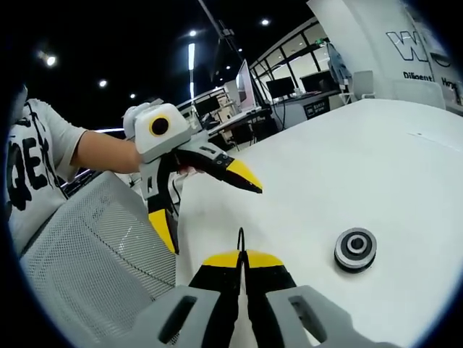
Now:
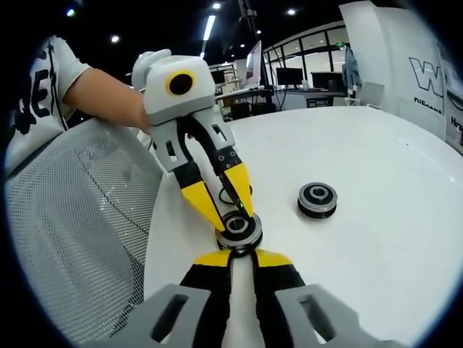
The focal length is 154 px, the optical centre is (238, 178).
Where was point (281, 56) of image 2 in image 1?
[267, 68]
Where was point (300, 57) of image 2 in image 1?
[285, 65]
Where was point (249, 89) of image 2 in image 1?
[247, 113]
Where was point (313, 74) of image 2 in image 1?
[302, 79]
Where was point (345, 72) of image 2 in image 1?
[332, 68]
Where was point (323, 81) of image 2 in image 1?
[314, 84]
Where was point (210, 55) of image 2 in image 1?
[200, 84]
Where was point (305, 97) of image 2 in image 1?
[302, 105]
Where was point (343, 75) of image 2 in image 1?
[332, 72]
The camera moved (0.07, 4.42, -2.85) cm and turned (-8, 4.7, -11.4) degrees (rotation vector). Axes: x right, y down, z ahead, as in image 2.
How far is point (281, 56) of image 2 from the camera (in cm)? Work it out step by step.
In image 1: (267, 68)
Lens distortion: too large to triangulate
Depth by eye ~ 328.4 cm
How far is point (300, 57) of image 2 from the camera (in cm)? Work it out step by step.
In image 1: (285, 65)
Lens distortion: too large to triangulate
Depth by eye ~ 283.9 cm
